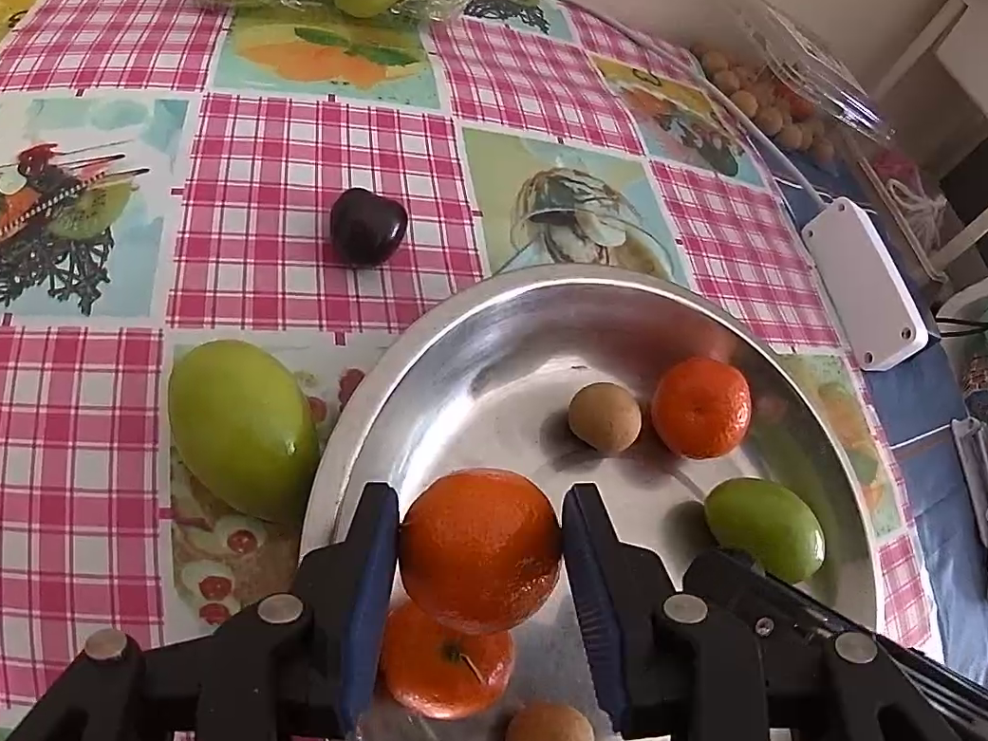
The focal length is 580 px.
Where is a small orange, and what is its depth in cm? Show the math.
Pixel: (701, 403)
Edges: (689, 458), (713, 359)
Apparent size = sqrt((713 - 689)**2 + (458 - 359)**2) = 102 px
Physical size ~ 3.9 cm
Depth = focal length * physical size / apparent size = 580 * 3.9 / 102 = 22.2 cm
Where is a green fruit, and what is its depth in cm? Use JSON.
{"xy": [242, 425], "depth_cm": 14.0}
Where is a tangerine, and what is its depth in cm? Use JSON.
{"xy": [479, 540], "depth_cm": 10.8}
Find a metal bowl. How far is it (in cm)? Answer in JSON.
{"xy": [479, 386], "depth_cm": 20.2}
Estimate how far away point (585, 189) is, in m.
0.290
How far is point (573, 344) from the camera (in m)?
0.222
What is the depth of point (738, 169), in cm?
36.6
